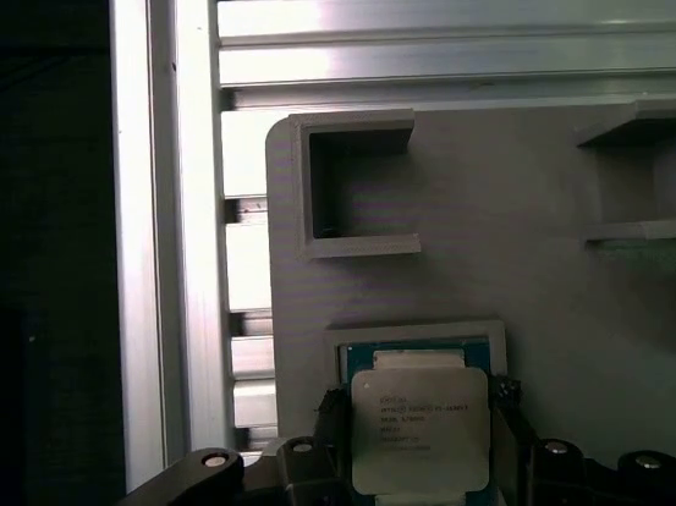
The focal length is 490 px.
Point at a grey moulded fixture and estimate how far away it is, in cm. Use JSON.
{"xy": [340, 148], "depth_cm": 15.2}
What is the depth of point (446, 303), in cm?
16.6
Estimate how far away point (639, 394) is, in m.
0.167
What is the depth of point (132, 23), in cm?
17.0
